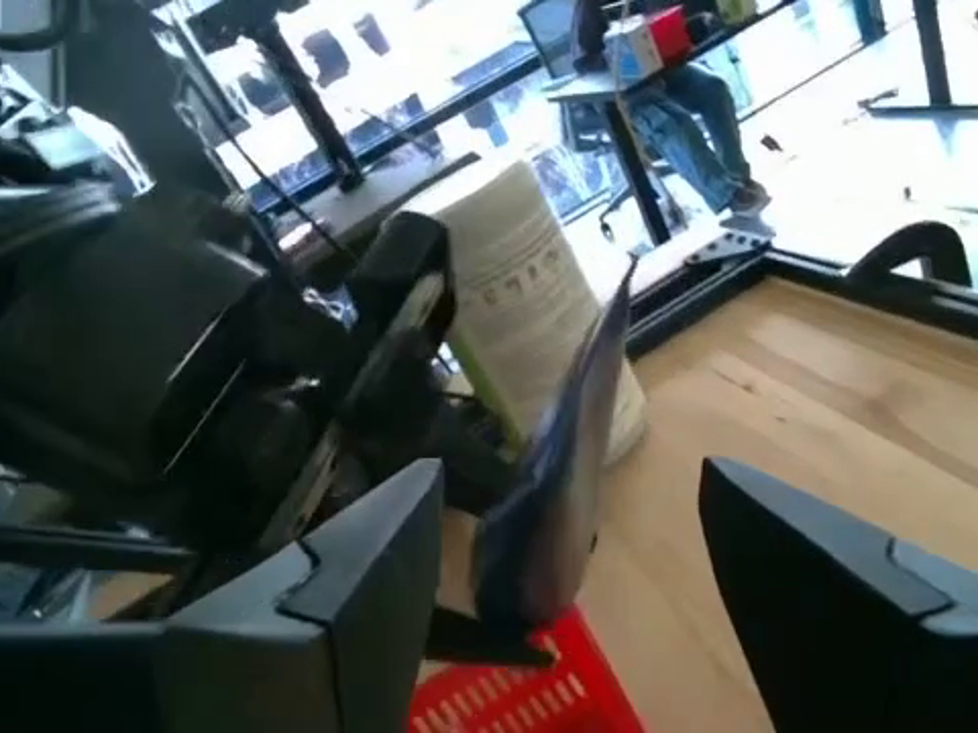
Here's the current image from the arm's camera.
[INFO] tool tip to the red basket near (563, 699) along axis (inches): 5.6
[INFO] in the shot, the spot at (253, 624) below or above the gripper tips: below
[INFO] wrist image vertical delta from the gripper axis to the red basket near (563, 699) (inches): down 8.0
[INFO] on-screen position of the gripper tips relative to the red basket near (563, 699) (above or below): above
